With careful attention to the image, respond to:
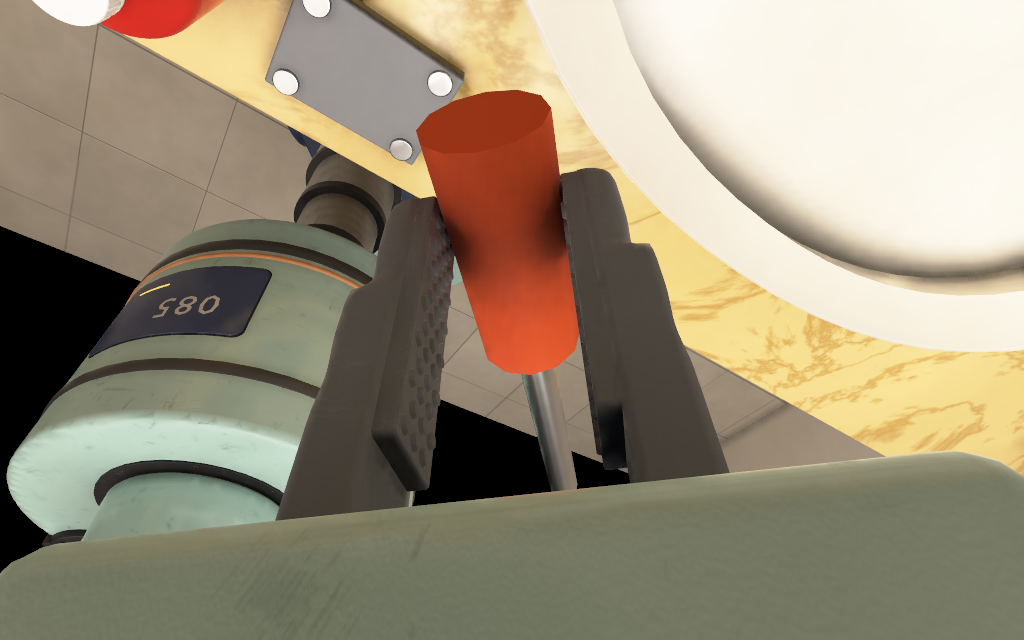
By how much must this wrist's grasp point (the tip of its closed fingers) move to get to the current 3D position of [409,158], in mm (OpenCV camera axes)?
(-87, -105, 337)

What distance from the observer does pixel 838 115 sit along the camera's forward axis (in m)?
0.453

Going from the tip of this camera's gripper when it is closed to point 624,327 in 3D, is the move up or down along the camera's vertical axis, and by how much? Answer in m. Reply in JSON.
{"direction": "down", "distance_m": 0.036}

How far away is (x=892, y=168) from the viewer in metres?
0.487

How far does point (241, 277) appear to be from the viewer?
0.499 m

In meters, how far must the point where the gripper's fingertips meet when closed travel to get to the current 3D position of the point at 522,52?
0.345

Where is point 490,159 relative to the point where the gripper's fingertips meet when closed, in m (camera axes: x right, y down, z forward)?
(-0.002, 0.007, -0.037)

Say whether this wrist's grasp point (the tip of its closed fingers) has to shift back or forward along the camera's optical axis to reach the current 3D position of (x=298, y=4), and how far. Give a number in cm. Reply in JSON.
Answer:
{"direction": "forward", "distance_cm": 25.5}

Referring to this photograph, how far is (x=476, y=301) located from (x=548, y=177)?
3.4 cm

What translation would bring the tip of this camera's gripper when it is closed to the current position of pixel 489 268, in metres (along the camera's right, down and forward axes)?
(-0.003, 0.024, -0.019)

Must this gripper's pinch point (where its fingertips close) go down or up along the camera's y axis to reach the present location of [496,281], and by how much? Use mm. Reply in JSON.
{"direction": "down", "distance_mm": 27}

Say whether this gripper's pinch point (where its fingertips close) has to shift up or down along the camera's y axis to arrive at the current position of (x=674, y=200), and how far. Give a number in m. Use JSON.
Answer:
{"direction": "up", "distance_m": 0.061}

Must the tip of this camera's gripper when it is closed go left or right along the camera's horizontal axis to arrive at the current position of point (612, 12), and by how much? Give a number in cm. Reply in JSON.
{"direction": "right", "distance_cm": 6.8}

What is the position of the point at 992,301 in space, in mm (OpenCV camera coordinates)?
(476, -18, 534)

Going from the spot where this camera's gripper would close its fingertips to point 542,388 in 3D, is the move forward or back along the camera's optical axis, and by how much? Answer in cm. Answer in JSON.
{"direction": "forward", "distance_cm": 2.0}

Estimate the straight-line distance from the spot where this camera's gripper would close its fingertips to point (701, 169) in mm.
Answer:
350

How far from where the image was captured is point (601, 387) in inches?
2.73

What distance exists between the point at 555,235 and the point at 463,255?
0.064 feet

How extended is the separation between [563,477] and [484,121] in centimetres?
12.6

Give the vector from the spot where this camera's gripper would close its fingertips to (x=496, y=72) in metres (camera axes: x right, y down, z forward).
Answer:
(-0.011, -0.166, 0.307)
